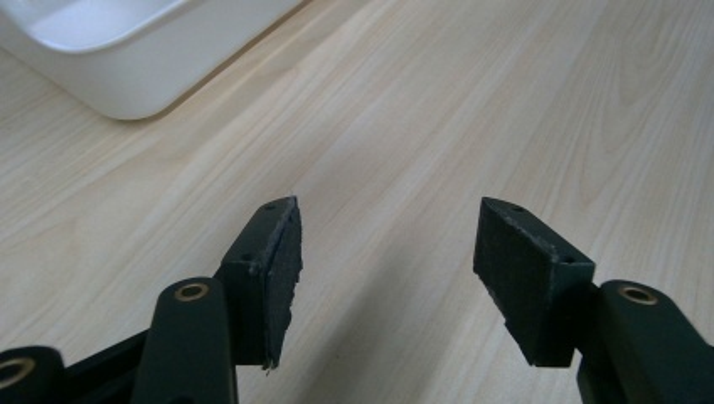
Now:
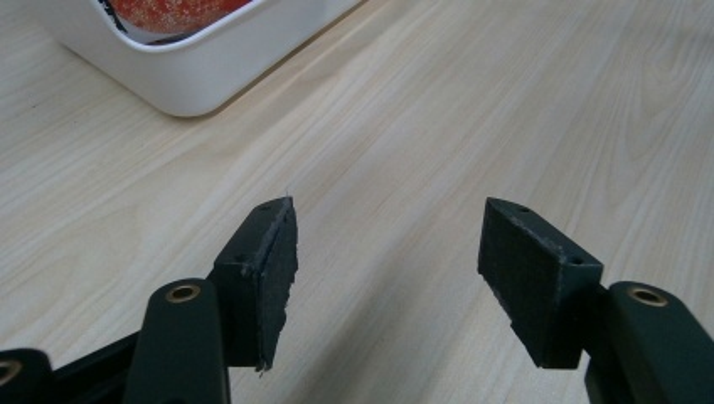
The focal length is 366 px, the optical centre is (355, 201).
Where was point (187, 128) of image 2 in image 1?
[133, 132]
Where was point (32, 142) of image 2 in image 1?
out of view
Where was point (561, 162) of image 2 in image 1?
[533, 156]
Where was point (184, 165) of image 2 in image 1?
[129, 173]
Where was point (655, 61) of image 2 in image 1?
[635, 44]
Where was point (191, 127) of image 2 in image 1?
[137, 130]
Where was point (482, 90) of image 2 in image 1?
[452, 80]
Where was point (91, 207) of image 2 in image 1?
[26, 223]
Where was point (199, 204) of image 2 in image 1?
[145, 215]
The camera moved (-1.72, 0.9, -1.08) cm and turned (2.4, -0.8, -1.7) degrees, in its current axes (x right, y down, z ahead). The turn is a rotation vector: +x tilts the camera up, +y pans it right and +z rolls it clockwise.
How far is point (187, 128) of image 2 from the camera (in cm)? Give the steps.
Same point in image 1: (133, 132)
Lens distortion: small
Corrected for the turn = (133, 132) rotated by (-2.4, 0.8, 1.7) degrees = (143, 142)
Shift in x = 143 - 187 = -44 px
Pixels from centre = 143 - 355 = -212 px
Depth = (focal length * move right - pixels from centre * move ahead) / shift = (366 * (-1.72) - (-212) * (-1.08)) / (-44) = (-629.52 - 228.96) / (-44) = -858.48 / (-44) = 19.5 cm
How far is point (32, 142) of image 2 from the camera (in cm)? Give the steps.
Same point in image 1: out of view, so can't triangulate
Depth ~ 18.3 cm
